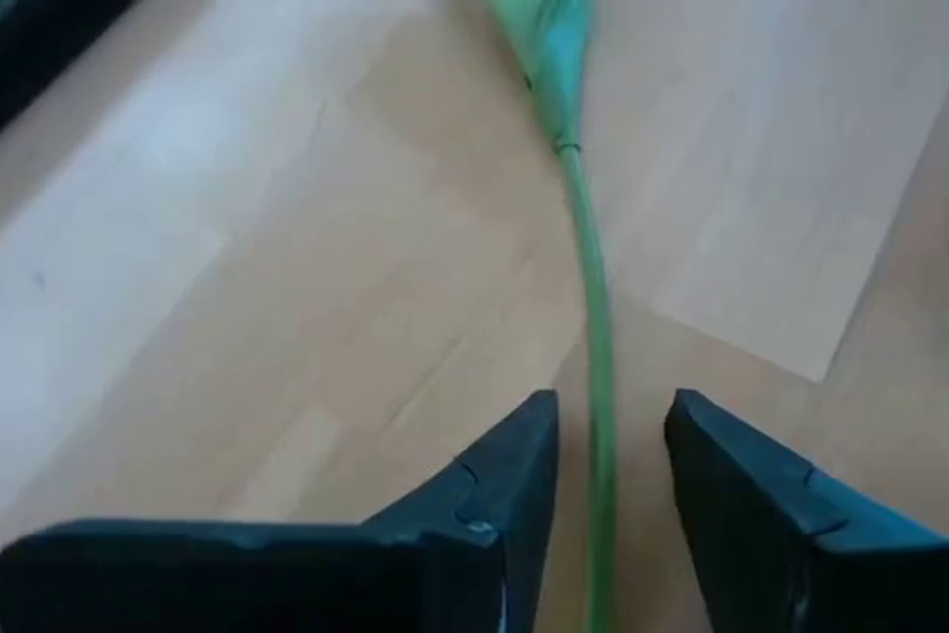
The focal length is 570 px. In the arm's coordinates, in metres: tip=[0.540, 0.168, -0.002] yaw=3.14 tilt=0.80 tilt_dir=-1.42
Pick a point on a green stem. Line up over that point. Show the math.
Green stem: pixel (593, 380)
Spot straight below the gripper: (611, 427)
Error right in the image ≈ -0.003 m
Error up in the image ≈ 0.010 m
Image right, in the arm's axes = (cos(yaw), sin(yaw)) = (cos(3.14), sin(3.14)) = (-1.000, 0.002)
Image up, in the arm's axes = (-sin(yaw), cos(yaw)) = (-0.002, -1.000)
Move = error right × image right + error up × image up = -0.003 × (-1.000, 0.002) + 0.010 × (-0.002, -1.000) = (0.003, -0.010) m
Target = tip + move = (0.540, 0.168) + (0.003, -0.010) = (0.543, 0.158) m
Length of the move = √(0.003² + (-0.010)²) = 0.010 m
Lined up before the move (within 0.02 m)? 0.010 < 0.02, so yes
